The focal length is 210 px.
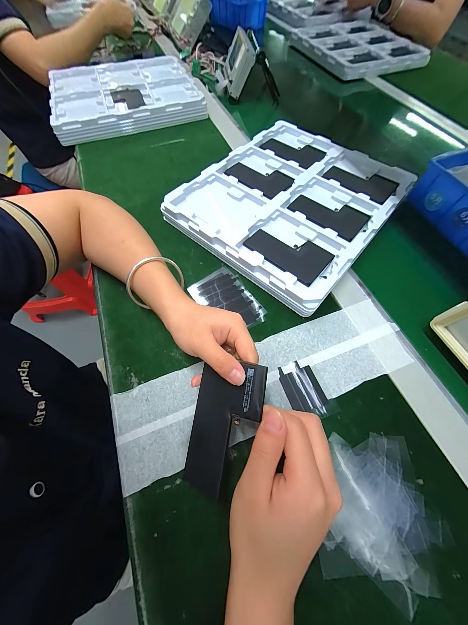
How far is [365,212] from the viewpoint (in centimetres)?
31.9

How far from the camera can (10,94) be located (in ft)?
1.859

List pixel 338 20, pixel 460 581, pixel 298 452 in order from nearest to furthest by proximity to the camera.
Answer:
pixel 298 452 → pixel 460 581 → pixel 338 20

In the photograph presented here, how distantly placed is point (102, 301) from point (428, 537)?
1.357 ft

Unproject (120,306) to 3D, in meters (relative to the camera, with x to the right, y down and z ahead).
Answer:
(-0.151, -0.008, 0.277)

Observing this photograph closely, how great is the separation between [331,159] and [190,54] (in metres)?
0.617

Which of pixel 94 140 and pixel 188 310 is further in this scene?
pixel 94 140

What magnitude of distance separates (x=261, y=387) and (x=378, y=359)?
16.5 cm

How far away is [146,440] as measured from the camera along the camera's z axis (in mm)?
212

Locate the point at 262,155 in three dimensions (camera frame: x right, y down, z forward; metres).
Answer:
(0.052, -0.289, 0.384)

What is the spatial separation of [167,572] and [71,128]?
69.2cm

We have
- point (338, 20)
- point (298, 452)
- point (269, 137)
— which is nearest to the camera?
point (298, 452)

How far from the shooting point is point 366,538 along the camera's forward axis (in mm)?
178

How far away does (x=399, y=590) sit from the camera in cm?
16.6

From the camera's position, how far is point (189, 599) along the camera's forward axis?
0.165 meters

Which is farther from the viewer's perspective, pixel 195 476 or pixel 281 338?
pixel 281 338

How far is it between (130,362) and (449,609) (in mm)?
346

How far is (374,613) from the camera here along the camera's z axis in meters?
0.161

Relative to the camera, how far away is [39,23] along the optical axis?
87.6 centimetres

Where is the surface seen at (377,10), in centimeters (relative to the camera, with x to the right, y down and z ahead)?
(46.7, -98.2, 67.7)

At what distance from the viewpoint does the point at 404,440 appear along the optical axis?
210 mm

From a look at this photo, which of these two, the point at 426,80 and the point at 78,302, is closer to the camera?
the point at 426,80

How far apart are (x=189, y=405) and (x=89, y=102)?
2.291ft
